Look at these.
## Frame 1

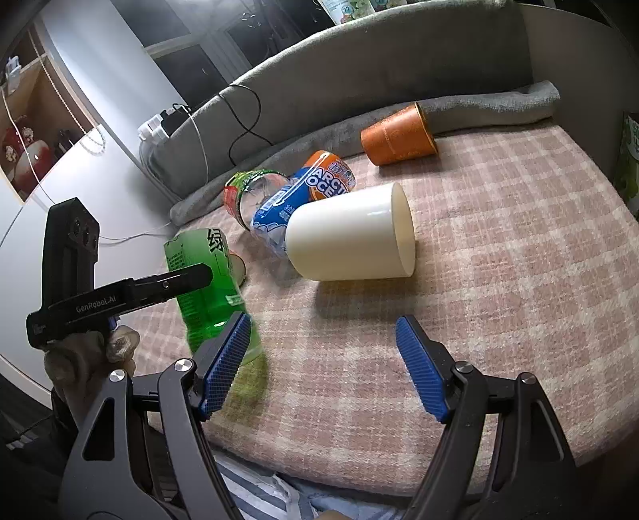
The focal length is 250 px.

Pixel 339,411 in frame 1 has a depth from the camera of 0.152 m.
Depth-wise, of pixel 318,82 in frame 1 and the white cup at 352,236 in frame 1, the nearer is the white cup at 352,236 in frame 1.
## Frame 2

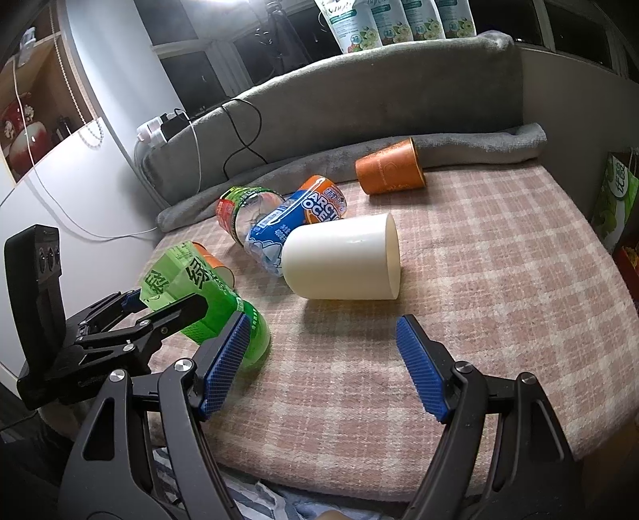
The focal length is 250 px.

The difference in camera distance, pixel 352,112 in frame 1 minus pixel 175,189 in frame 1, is -0.211 m.
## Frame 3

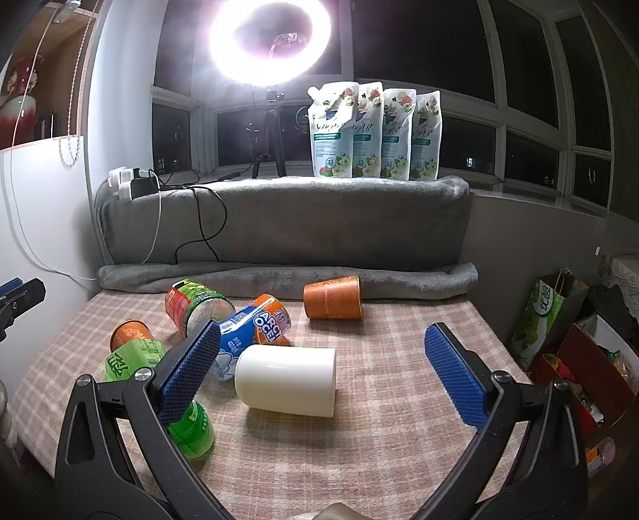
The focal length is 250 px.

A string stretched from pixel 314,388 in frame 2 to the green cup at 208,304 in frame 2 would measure 0.108 m.
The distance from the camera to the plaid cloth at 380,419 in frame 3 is 0.210 m.
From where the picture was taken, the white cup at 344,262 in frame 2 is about 0.188 m away.
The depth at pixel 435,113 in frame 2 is 0.318 m.
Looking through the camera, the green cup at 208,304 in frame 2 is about 0.174 m away.
